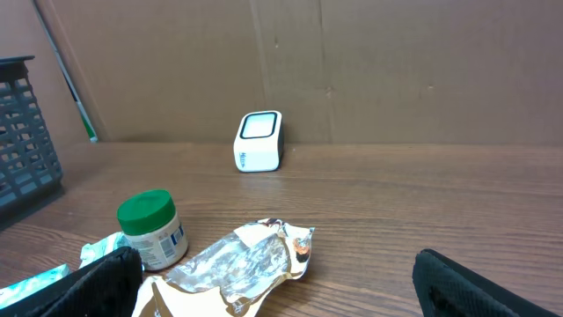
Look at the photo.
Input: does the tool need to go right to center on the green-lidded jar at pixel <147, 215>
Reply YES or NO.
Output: NO.
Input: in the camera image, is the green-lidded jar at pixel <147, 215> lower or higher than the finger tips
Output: Higher.
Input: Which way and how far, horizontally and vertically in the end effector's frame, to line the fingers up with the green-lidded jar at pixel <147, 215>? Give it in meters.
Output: 0.153 left, 0.126 down
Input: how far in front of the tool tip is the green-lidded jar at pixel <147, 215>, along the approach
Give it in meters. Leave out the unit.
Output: 0.198
